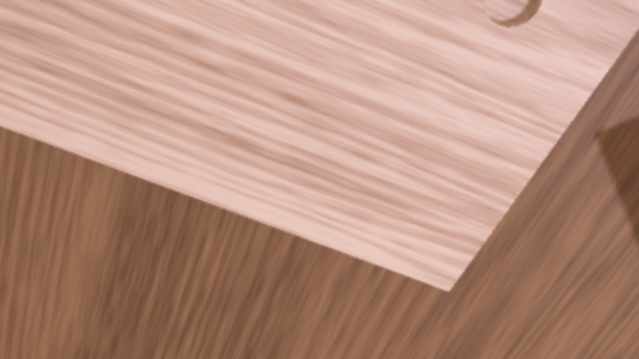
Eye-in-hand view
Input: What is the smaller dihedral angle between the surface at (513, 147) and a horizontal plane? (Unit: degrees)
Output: 0
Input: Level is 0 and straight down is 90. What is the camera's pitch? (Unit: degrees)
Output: 57
